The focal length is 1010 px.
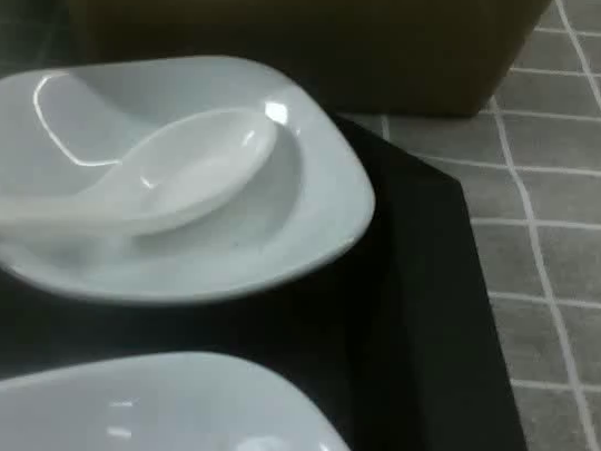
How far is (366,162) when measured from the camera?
0.351 metres

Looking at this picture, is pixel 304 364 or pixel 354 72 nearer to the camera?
pixel 304 364

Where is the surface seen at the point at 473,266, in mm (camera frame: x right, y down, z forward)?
(52, 13, 306)

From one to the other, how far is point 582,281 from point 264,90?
130mm

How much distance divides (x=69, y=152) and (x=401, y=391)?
14.7 centimetres

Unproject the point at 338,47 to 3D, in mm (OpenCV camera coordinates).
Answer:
(15, -68, 387)

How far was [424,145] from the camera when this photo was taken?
0.403m

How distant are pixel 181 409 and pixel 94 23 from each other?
0.182 meters

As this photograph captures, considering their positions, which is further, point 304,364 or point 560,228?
point 560,228

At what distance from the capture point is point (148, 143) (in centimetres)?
35.8

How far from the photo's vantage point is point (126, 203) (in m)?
0.338

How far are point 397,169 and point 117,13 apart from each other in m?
0.121

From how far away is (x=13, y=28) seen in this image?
0.440 metres

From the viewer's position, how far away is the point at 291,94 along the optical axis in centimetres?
36.3

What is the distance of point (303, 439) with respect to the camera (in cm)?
24.5

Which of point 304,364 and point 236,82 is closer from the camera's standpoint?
point 304,364

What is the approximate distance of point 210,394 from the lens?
0.826ft

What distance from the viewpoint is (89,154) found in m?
0.348

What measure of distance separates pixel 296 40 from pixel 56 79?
0.092 metres

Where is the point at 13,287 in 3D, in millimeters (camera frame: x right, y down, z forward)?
(-88, 19, 308)

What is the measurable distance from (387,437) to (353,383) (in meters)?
0.032
